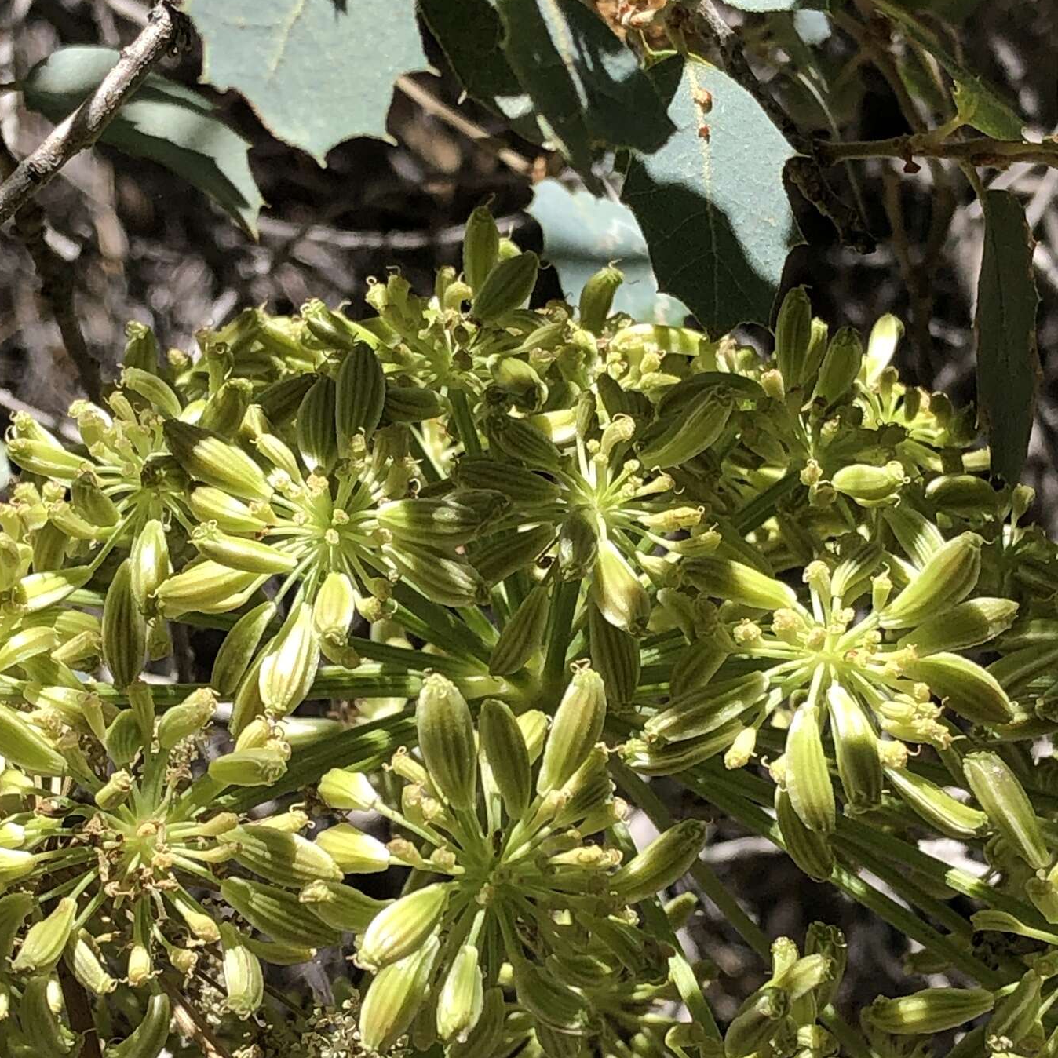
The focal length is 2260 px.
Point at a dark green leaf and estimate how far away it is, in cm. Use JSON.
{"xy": [1007, 333], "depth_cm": 20.7}
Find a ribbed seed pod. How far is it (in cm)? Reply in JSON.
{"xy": [447, 742], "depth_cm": 17.5}
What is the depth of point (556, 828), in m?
0.18
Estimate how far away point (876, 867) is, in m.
0.19
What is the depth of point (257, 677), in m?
0.18
